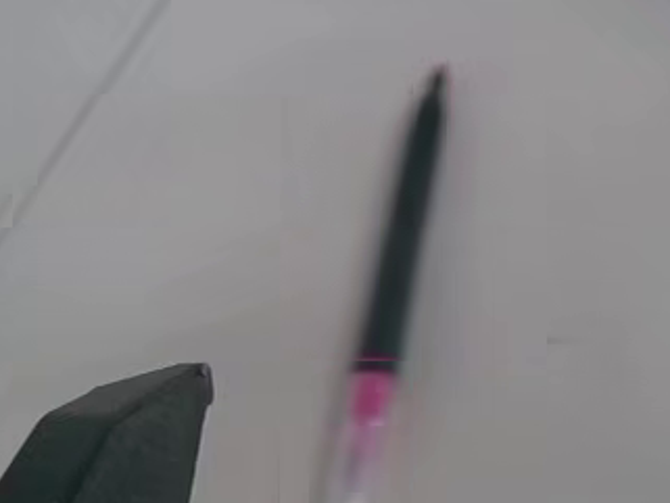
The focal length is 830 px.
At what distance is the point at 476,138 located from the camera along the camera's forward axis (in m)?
0.229

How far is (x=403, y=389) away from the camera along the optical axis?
0.186 m

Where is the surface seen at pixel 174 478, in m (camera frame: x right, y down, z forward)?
(-0.017, 0.025, 0.090)

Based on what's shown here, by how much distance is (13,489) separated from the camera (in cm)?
6.8

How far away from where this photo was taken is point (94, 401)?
3.30 inches

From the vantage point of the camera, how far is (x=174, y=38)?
11.36 inches

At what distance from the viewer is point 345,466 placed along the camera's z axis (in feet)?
0.580

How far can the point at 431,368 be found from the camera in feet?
0.619

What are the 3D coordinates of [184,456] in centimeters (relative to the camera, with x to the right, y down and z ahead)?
(-1.7, 2.4, 9.4)

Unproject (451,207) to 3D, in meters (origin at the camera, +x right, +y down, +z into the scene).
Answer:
(0.031, -0.011, 0.216)

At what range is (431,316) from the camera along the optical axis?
19.7 centimetres

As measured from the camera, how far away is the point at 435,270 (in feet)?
0.674
